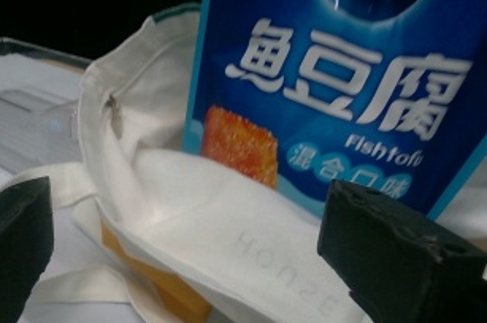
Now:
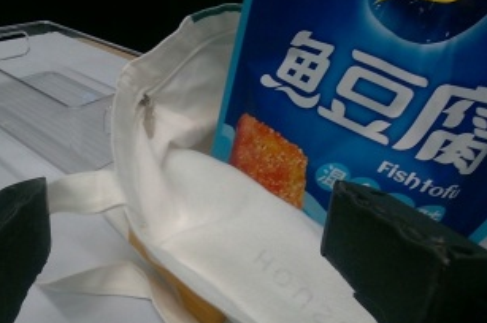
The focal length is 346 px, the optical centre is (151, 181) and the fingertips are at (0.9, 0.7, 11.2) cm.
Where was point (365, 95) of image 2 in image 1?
[327, 73]
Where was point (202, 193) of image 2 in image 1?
[175, 186]
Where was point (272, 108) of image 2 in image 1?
[238, 96]
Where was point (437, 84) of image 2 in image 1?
[391, 57]
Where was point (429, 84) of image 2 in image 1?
[383, 58]
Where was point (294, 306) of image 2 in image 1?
[279, 285]
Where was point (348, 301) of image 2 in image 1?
[332, 276]
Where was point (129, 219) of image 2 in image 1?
[101, 207]
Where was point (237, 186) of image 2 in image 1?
[211, 175]
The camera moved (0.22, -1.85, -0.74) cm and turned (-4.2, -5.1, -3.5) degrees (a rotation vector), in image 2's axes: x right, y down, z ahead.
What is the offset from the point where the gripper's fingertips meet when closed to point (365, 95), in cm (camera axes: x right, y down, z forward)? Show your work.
Match in image 1: (327, 73)
Lens distortion: small
Without the rotation = (327, 73) rotated by (4.2, 5.1, 3.5) degrees = (381, 51)
Parallax in y = 51 - 95 = -44 px
Pixels from centre = 51 - 181 = -130 px
Depth = (focal length * move down - pixels from centre * move ahead) / parallax = (346 * (-1.85) - (-130) * (-0.74)) / (-44) = (-640.1 - 96.2) / (-44) = -736.3 / (-44) = 16.7 cm
Right of the camera = (x - centre x) * depth / focal length = (365 - 151) * 16.7 / 346 = 10.3 cm
Down from the camera = (y - centre y) * depth / focal length = (95 - 181) * 16.7 / 346 = -4.2 cm
Offset = (right, down, depth) - fingertips = (10.3, -4.2, 16.7) - (0.9, 0.7, 11.2) = (9.4, -4.9, 5.5) cm
If I closed now, would that point be between the fingertips? no
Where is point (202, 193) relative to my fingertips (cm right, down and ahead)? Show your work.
Match in image 1: (175, 186)
Lens distortion: small
Without the rotation = (175, 186) rotated by (4.2, 5.1, 3.5) degrees = (207, 163)
Parallax in y = 163 - 193 = -30 px
Pixels from centre = 163 - 181 = -18 px
Depth = (focal length * move down - pixels from centre * move ahead) / parallax = (346 * (-1.85) - (-18) * (-0.74)) / (-30) = (-640.1 - 13.32) / (-30) = -653.42 / (-30) = 21.8 cm
Right of the camera = (x - centre x) * depth / focal length = (202 - 151) * 21.8 / 346 = 3.2 cm
Down from the camera = (y - centre y) * depth / focal length = (193 - 181) * 21.8 / 346 = 0.8 cm
Offset = (right, down, depth) - fingertips = (3.2, 0.8, 21.8) - (0.9, 0.7, 11.2) = (2.3, 0.1, 10.6) cm
If I closed now, would that point be between the fingertips? no
